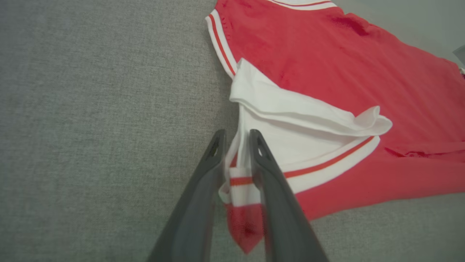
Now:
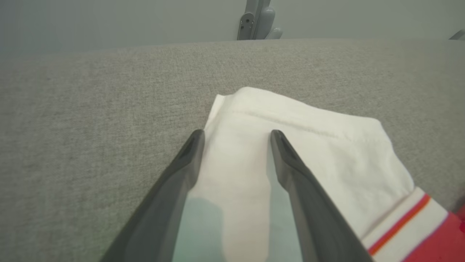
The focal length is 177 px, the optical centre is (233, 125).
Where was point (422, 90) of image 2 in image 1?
[362, 8]
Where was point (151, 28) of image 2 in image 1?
out of view
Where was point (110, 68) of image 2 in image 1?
out of view
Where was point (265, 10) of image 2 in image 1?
out of view
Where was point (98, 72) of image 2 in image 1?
out of view
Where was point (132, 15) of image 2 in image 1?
out of view
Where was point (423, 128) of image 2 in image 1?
[351, 12]
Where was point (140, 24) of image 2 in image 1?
out of view
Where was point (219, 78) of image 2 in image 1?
out of view
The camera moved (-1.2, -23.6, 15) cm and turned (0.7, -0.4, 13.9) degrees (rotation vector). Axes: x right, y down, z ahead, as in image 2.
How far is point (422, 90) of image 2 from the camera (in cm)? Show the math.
Same point in image 1: (362, 8)
Lens distortion: too large to triangulate
Depth ≈ 17.8 cm
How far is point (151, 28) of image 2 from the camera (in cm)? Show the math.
Same point in image 1: out of view, so can't triangulate
Depth ≈ 39.6 cm
